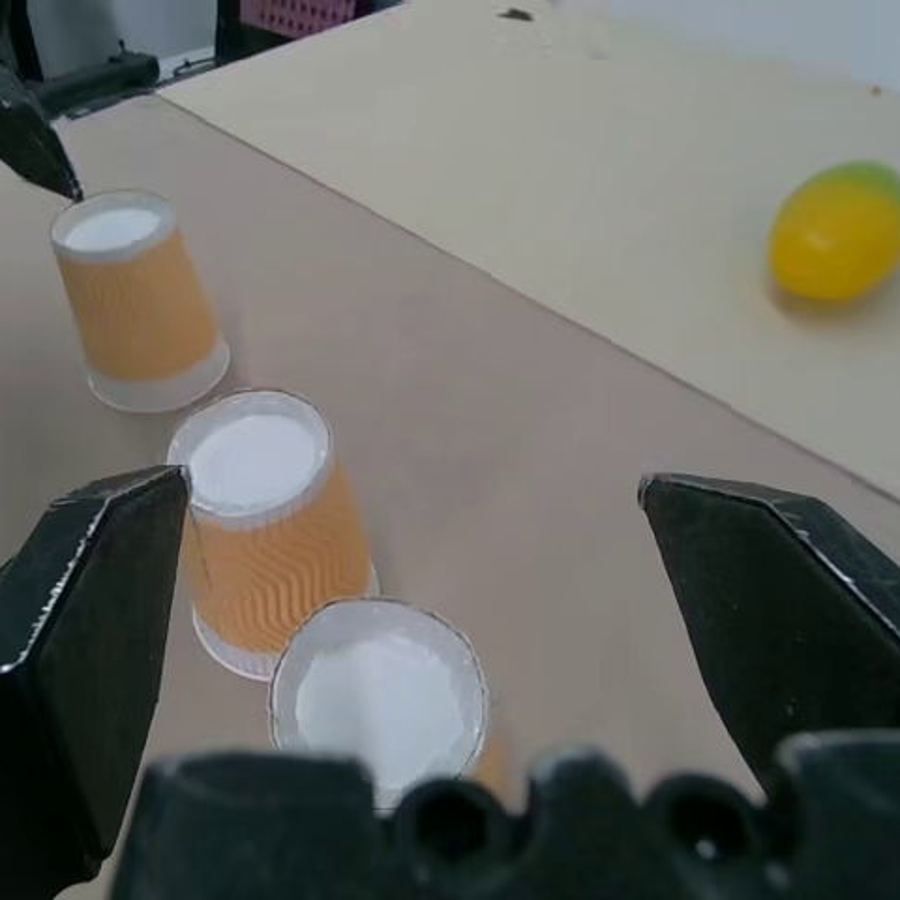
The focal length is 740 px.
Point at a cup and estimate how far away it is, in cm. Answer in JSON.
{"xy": [156, 351], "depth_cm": 33.9}
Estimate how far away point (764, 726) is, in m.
0.08
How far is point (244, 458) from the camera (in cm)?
23.2
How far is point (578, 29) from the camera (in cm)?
73.7
